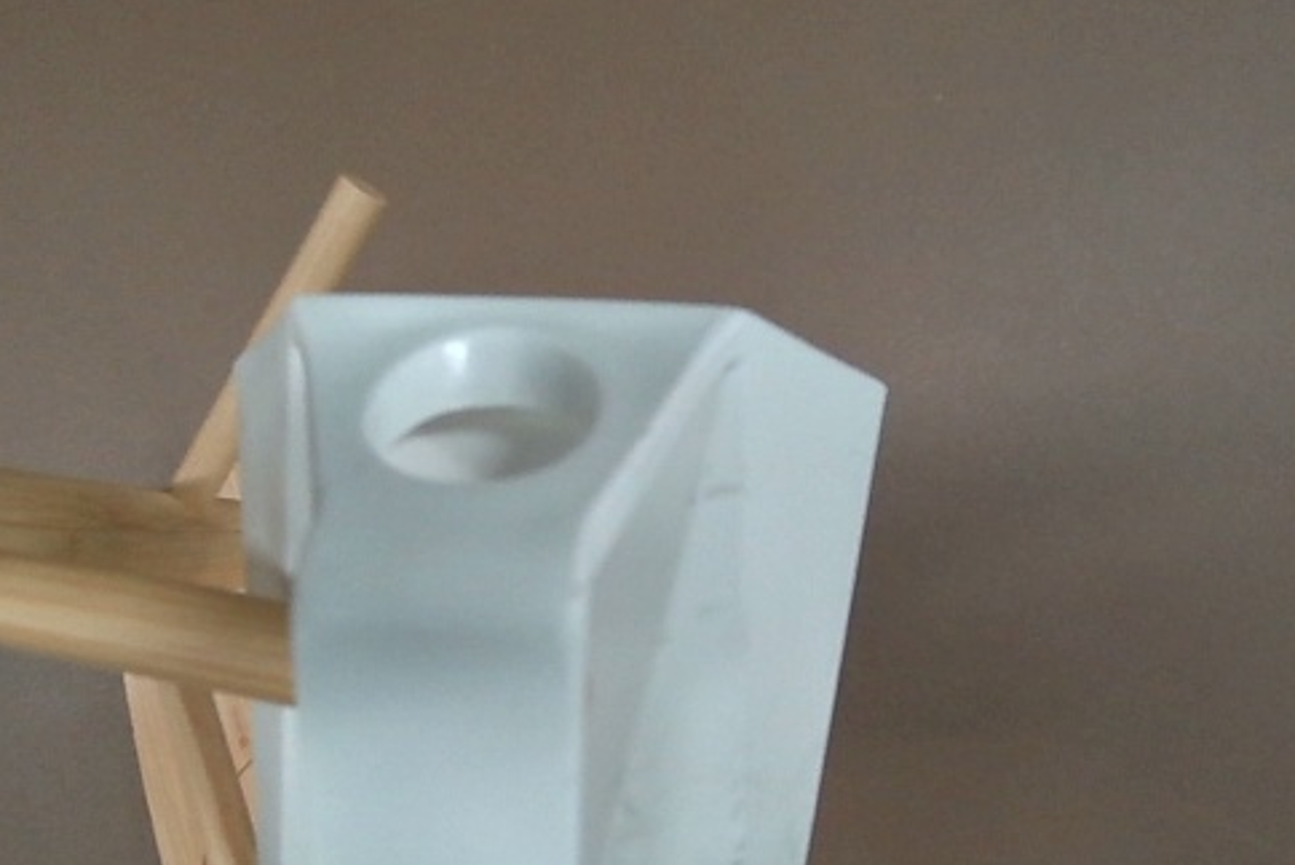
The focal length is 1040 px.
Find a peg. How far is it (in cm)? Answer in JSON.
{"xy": [84, 622], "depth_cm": 9.6}
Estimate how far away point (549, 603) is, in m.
0.084
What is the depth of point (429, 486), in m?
0.092
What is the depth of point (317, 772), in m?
0.088
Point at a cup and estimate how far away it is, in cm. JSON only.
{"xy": [568, 767], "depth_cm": 8.8}
